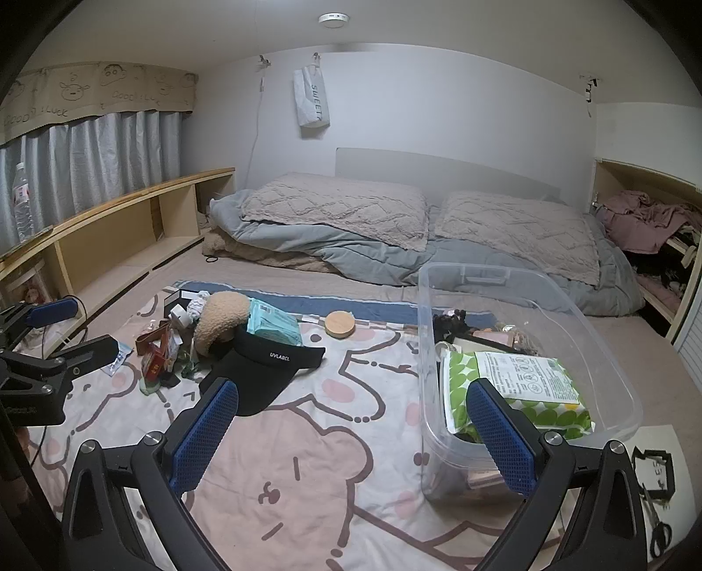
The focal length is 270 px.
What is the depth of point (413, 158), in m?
1.096
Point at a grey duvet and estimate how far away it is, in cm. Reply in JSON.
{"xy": [362, 258], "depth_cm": 84.9}
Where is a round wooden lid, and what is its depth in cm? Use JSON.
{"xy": [340, 324], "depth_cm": 59.7}
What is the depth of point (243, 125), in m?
1.099
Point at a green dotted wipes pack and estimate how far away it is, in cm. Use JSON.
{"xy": [535, 385], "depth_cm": 22.6}
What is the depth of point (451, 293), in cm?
50.6
